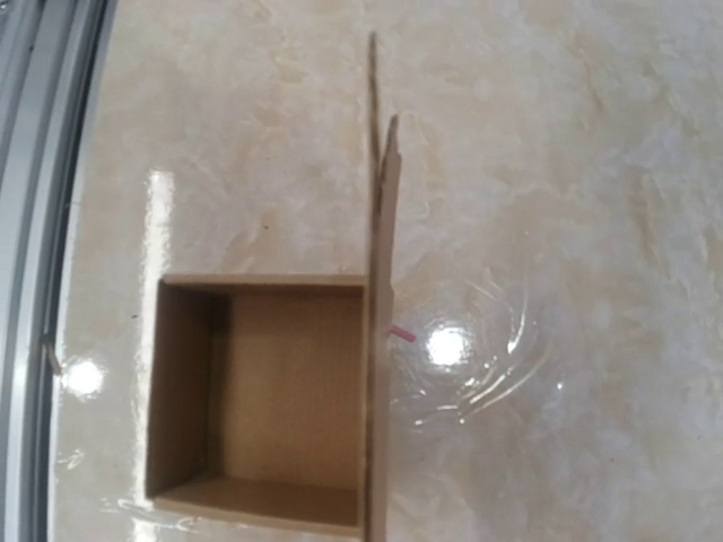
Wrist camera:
Tell me the distance from the camera to the spot at pixel <68, 98>. Report lengths in inches. Tell me briefly. I'd say 15.2 inches.
Along the viewing direction, how far away is the spot at pixel <706, 349> in inches? Tell me briefly. I'd say 13.2 inches.
Checking: how far is the spot at pixel <367, 203> from my camera right now in inches? Tell me briefly. The spot at pixel <367, 203> sits about 14.2 inches away.
Verify: the spot at pixel <240, 442> has smaller depth from the camera than the spot at pixel <37, 195>. yes
I want to know how far the spot at pixel <676, 193> is from the camera. Report lengths in inches. Tell me briefly. 14.4 inches or so.
How far is the spot at pixel <68, 98> away from the spot at pixel <367, 203> in inches? Tell me briefly. ~9.2 inches
Tell me the distance from the camera to the spot at pixel <599, 334>. Report lengths in inches. Tell me briefly. 13.3 inches.
